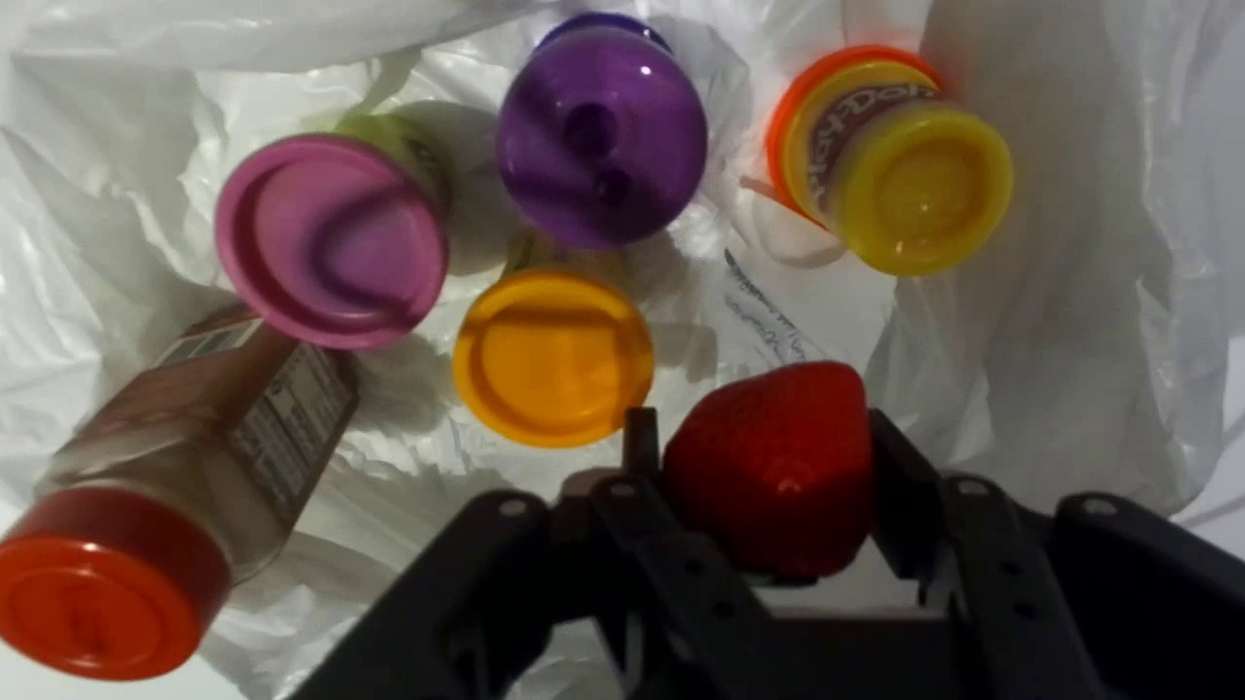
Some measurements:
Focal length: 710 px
[request] How far into the scene is the shiny purple container located at (x=603, y=146), counting from the camera? I need it in centimeters.
[reply] Around 14.7 cm
[request] 8 cm wide hole, the pink-lidded tub located at (x=332, y=244) pass or not
[reply] Yes
